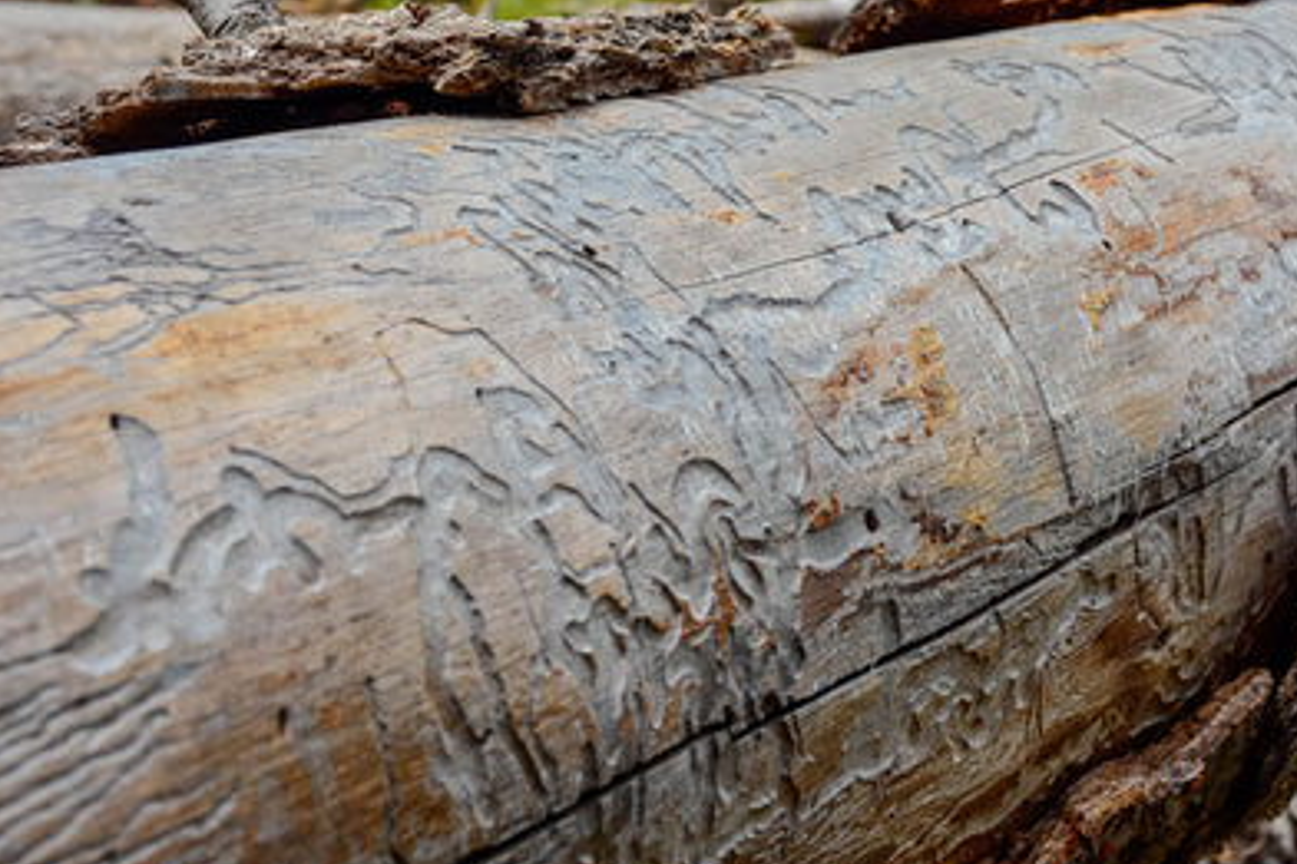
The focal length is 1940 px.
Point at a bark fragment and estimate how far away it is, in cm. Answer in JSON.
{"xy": [415, 71], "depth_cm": 49.1}
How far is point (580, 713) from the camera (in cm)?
40.5
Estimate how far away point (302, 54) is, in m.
0.488
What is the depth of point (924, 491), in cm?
45.0
